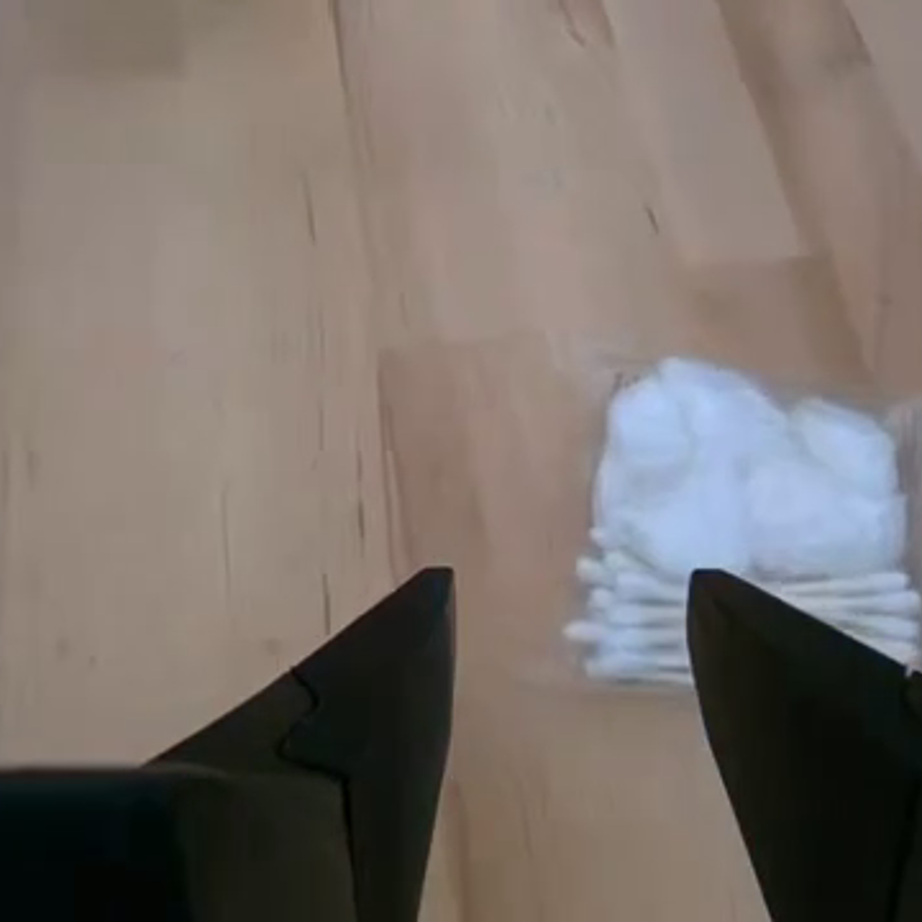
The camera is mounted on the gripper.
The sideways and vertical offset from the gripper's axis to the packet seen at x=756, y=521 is 4.8cm right and 2.0cm down.
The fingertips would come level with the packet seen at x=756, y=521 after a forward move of 7.8cm.
